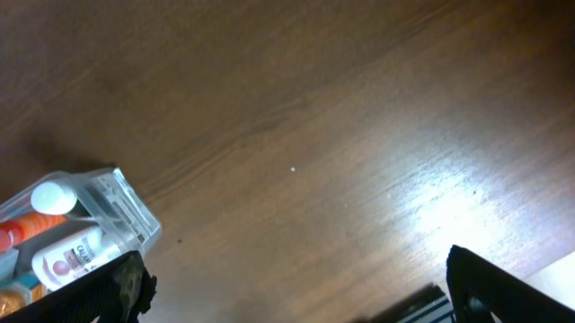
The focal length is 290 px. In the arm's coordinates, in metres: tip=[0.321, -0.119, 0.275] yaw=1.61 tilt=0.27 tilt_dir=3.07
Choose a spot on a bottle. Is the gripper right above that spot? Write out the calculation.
Bottle: at (19, 229)
Going straight down, the gripper lands at: (279, 152)
Error right in the image ≈ -0.274 m
Error up in the image ≈ -0.070 m
Image right, in the arm's axes = (cos(yaw), sin(yaw)) = (cos(1.61), sin(1.61)) = (-0.039, 0.999)
Image up, in the arm's axes = (-sin(yaw), cos(yaw)) = (-0.999, -0.039)
Move = error right * image right + error up * image up = -0.274 * (-0.039, 0.999) + (-0.070) * (-0.999, -0.039) = (0.081, -0.271) m
New position = tip + move = (0.321, -0.119) + (0.081, -0.271) = (0.402, -0.390) m
Distance to move = sqrt(0.081^2 + (-0.271)^2) = 0.283 m
Lined up (within 0.02 m)? 0.283 >= 0.02, so no
